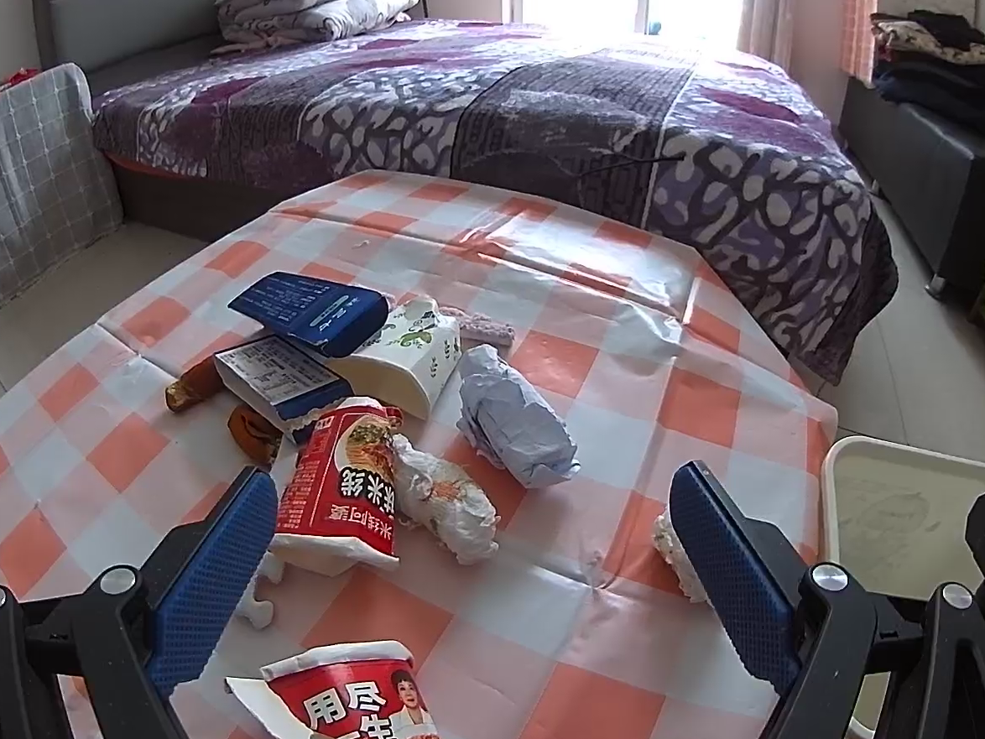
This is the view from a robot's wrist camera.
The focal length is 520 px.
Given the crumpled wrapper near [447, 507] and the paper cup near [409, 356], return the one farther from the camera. paper cup
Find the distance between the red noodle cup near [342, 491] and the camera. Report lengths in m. 0.237
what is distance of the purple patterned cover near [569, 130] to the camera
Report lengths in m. 0.592
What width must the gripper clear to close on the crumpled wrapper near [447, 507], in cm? 3.6
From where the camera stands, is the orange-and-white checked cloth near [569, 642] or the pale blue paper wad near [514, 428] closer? orange-and-white checked cloth
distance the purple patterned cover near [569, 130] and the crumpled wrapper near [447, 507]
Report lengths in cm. 49.8
